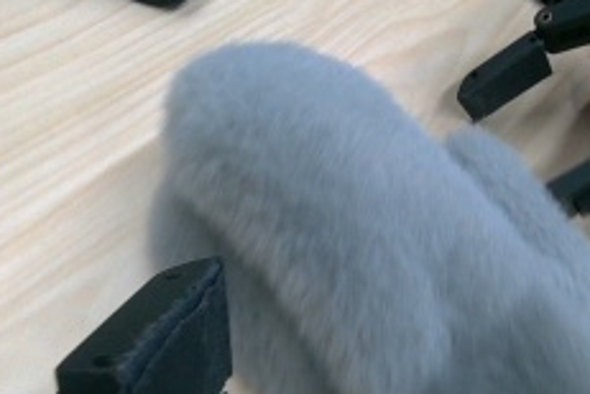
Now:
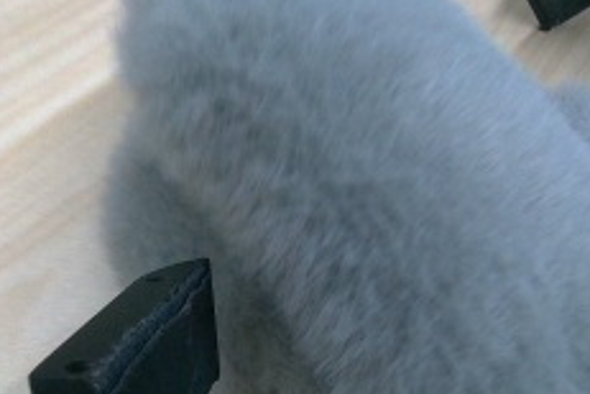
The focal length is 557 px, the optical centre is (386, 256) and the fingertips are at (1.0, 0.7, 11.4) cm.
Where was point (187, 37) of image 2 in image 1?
[205, 129]
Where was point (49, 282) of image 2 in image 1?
[107, 283]
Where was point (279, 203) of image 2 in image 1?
[261, 219]
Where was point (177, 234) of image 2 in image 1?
[202, 247]
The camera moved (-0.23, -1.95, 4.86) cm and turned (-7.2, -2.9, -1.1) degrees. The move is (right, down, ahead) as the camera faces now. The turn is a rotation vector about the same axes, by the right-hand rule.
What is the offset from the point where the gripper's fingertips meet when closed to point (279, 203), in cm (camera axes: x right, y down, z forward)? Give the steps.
Same point in image 1: (261, 219)
Lens distortion: small
Without the rotation = (261, 219) rotated by (7.2, 2.9, 1.1) degrees = (290, 146)
Disparity in y = 146 - 203 = -57 px
Pixels from centre = 146 - 256 = -110 px
Depth = (focal length * move down - pixels from centre * move ahead) / disparity = (557 * (-1.95) - (-110) * 4.86) / (-57) = (-1086.15 - (-534.6)) / (-57) = -551.55 / (-57) = 9.7 cm
Right of the camera = (x - centre x) * depth / focal length = (279 - 386) * 9.7 / 557 = -1.9 cm
Down from the camera = (y - centre y) * depth / focal length = (203 - 256) * 9.7 / 557 = -0.9 cm
From the fingertips = (right, down, depth) - fingertips = (-1.9, -0.9, 9.7) - (1.0, 0.7, 11.4) = (-2.9, -1.6, -1.7) cm
Is that point where the fingertips would close? no
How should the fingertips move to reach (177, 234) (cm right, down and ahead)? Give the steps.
Same point in image 1: (202, 247)
Lens distortion: small
Without the rotation = (202, 247) rotated by (7.2, 2.9, 1.1) degrees = (232, 174)
Disparity in y = 174 - 234 = -60 px
Pixels from centre = 174 - 256 = -82 px
Depth = (focal length * move down - pixels from centre * move ahead) / disparity = (557 * (-1.95) - (-82) * 4.86) / (-60) = (-1086.15 - (-398.52)) / (-60) = -687.63 / (-60) = 11.5 cm
Right of the camera = (x - centre x) * depth / focal length = (177 - 386) * 11.5 / 557 = -4.3 cm
Down from the camera = (y - centre y) * depth / focal length = (234 - 256) * 11.5 / 557 = -0.5 cm
From the fingertips = (right, down, depth) - fingertips = (-4.3, -0.5, 11.5) - (1.0, 0.7, 11.4) = (-5.3, -1.2, 0.1) cm
Is that point where the fingertips would close? no
